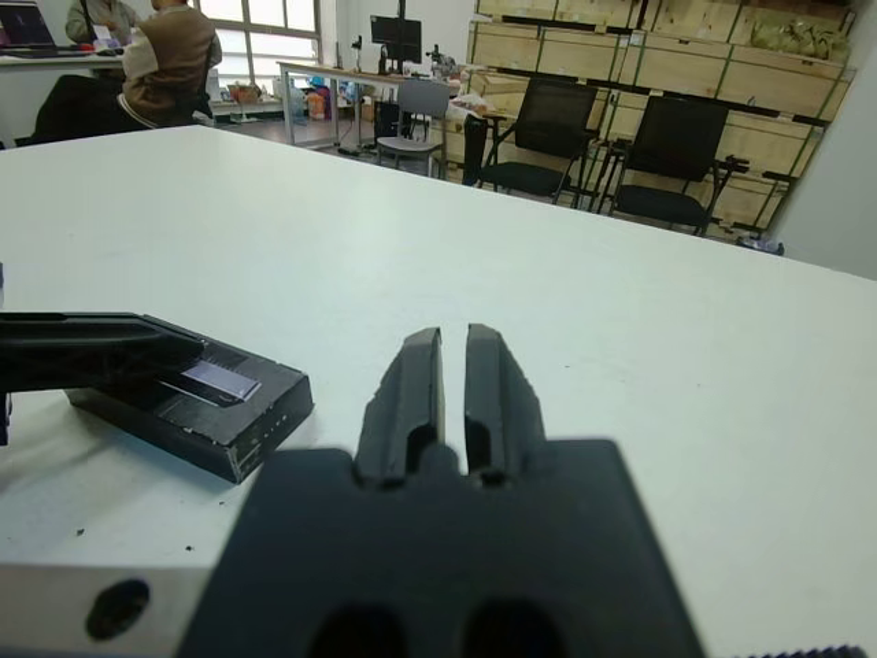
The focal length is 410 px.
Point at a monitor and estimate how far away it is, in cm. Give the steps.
Location: (385, 28)
Endpoints: (372, 36), (421, 42)
Apparent span = √((421 − 372)² + (42 − 36)²) = 49 px
Real span ≈ 42.7 cm
Depth = focal length × real span ÷ apparent span = 410 × 42.7 ÷ 49 = 357.3 cm
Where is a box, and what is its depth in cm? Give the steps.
Location: (221, 414)
Endpoints: (165, 449), (217, 341)
Apparent span = √((217 − 165)² + (449 − 341)²) = 120 px
Real span ≈ 5.7 cm
Depth = focal length × real span ÷ apparent span = 410 × 5.7 ÷ 120 = 19.5 cm
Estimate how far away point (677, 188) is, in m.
2.388
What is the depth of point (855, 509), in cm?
20.7
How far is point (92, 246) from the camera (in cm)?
35.1
